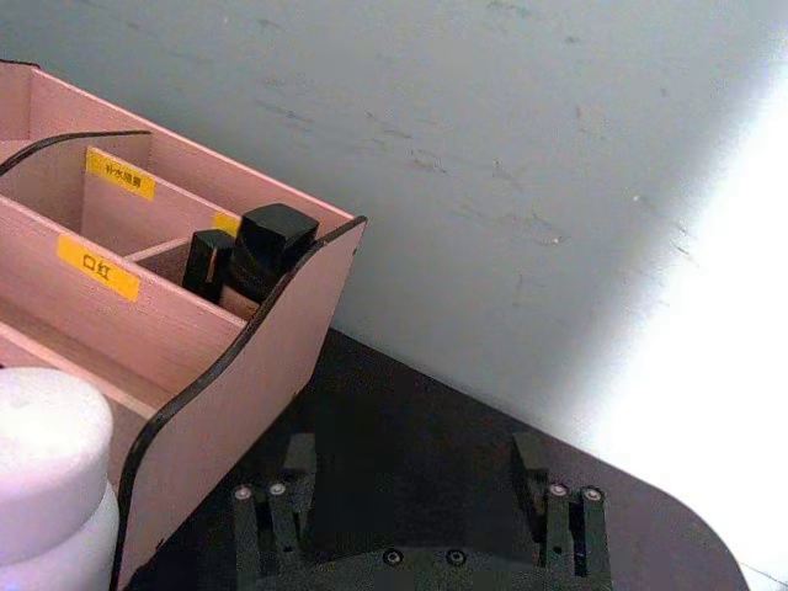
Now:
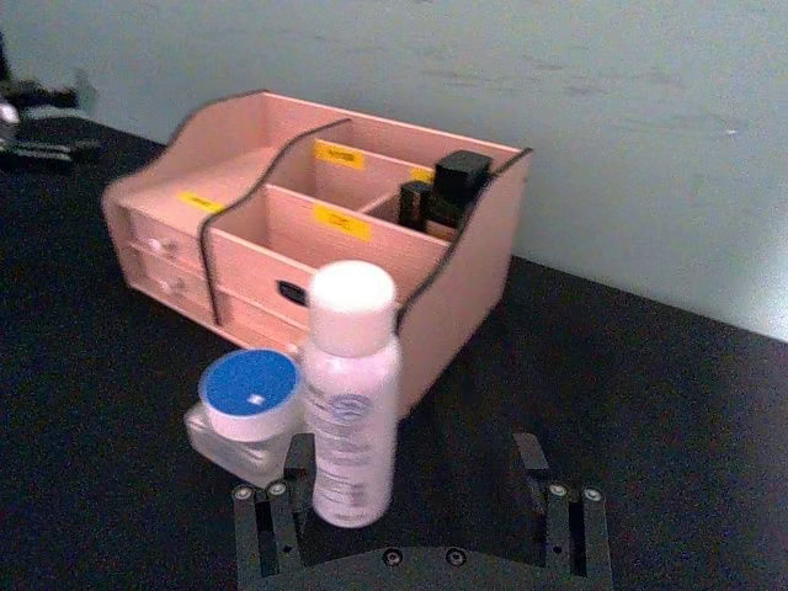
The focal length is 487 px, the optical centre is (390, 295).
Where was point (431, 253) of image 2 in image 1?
[219, 332]
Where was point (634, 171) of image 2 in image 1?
[465, 261]
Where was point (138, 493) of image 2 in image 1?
out of view
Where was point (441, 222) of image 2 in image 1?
[241, 292]
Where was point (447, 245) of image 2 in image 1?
[243, 326]
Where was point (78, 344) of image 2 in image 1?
out of view
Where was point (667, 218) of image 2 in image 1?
[491, 314]
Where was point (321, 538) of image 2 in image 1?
out of view
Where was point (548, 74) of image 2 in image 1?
[393, 140]
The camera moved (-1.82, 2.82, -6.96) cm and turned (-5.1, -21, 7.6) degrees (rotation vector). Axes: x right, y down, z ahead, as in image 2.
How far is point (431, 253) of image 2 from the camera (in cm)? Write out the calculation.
Match in image 1: (219, 332)
Lens distortion: small
With the camera's turn undone = (219, 332) rotated by (5.1, 21, -7.6) degrees = (407, 297)
Shift in y = 297 − 253 = 44 px
Pixels from centre = 297 − 295 = 2 px
Depth = (focal length × move down − pixels from centre × move ahead) ÷ shift = (487 × 2.82 − 2 × (-6.96)) ÷ 44 = (1373.34 − (-13.92)) ÷ 44 = 1387.26 ÷ 44 = 31.5 cm
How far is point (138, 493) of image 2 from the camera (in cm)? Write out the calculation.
Match in image 1: out of view, so can't triangulate
Depth ≈ 27.0 cm
